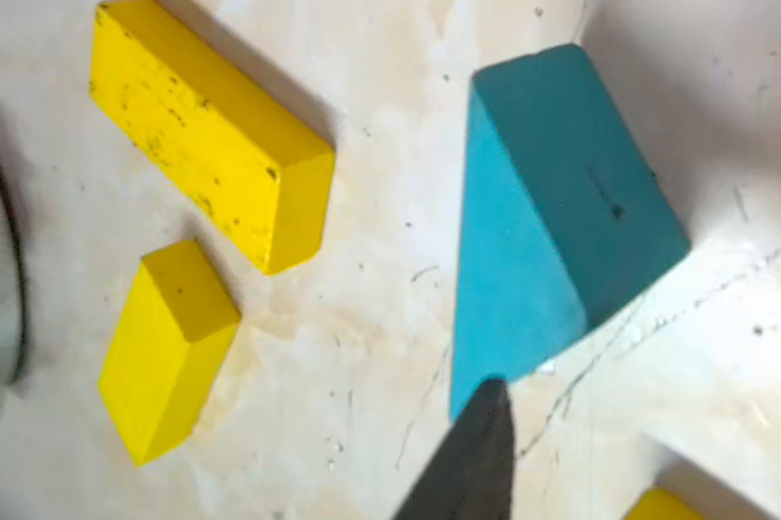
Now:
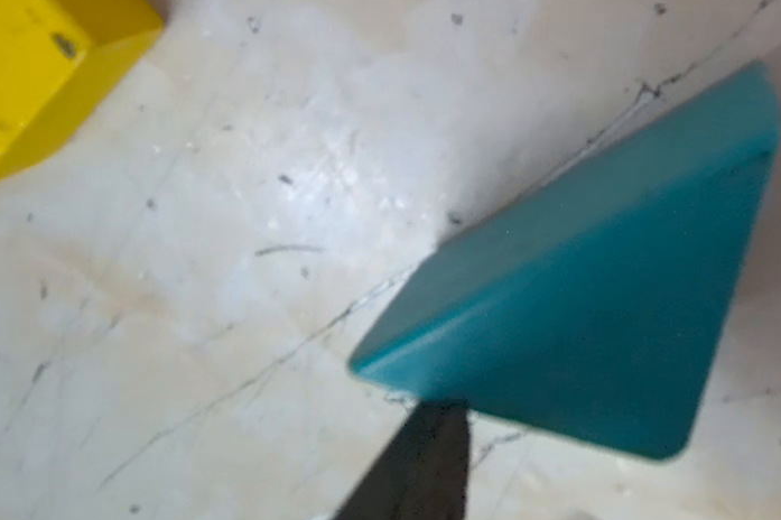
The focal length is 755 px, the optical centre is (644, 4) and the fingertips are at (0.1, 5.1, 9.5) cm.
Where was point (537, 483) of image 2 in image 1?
[608, 413]
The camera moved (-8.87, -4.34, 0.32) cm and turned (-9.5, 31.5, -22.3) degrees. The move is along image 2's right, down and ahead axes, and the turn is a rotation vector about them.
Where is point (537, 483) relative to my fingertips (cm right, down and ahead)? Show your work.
Same point in image 1: (608, 413)
Lens distortion: small
With the camera's turn undone = (608, 413) rotated by (9.5, -31.5, 22.3) degrees = (-11, 205)
Parallax in x = -11 − 537 = -548 px
Pixels from centre = -11 − 644 = -655 px
Depth = (focal length × move right − pixels from centre × move ahead) ÷ parallax = (755 × (-8.87) − (-655) × 0.32) ÷ (-548) = (-6696.85 − (-209.6)) ÷ (-548) = -6487.25 ÷ (-548) = 11.8 cm
Right of the camera ≈ -1.7 cm
Down from the camera ≈ 7.0 cm
Offset = (right, down, depth) − fingertips = (-1.7, 7.0, 11.8) − (0.1, 5.1, 9.5) = (-1.8, 1.9, 2.3) cm
Is that point where the fingertips would close? no
